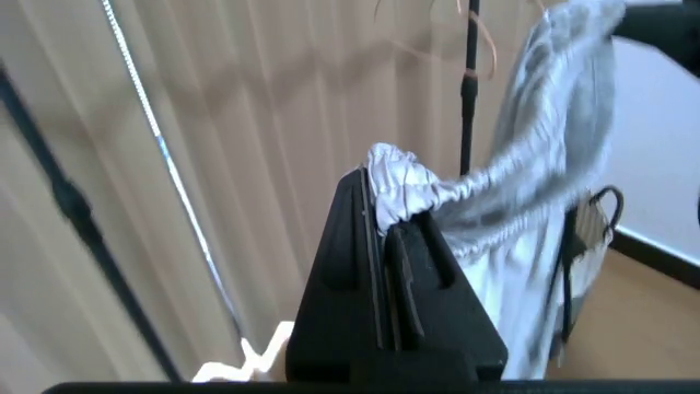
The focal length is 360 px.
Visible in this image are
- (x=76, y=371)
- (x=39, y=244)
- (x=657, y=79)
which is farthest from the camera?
(x=657, y=79)

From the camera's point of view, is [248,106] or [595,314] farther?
[595,314]

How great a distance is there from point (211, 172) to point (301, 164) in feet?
0.728

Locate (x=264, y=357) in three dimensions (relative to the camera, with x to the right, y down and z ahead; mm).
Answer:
(-256, 515, 1121)

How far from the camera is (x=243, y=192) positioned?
87.3 cm

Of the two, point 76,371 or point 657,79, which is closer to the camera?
point 76,371

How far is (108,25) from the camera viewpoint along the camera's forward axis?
0.610 m

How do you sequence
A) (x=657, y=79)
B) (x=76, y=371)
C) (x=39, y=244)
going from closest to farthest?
(x=39, y=244)
(x=76, y=371)
(x=657, y=79)

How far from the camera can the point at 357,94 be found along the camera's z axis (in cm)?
92.1

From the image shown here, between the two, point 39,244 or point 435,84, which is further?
point 435,84

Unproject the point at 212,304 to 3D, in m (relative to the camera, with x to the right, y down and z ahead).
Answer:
(-0.356, 0.296, 0.956)

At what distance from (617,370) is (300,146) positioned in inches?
42.18

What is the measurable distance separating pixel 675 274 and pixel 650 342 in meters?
0.357

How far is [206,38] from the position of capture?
0.695 metres

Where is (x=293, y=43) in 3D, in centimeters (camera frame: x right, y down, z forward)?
(-11.3, -33.3, 78.2)

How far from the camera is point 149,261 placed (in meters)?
0.831

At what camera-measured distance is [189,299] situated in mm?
921

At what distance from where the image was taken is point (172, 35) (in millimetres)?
664

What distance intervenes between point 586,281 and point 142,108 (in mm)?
1095

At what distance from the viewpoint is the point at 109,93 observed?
2.143 ft

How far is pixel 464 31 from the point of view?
1.006 meters

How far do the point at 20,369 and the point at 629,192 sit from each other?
188.6cm

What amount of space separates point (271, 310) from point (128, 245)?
456mm
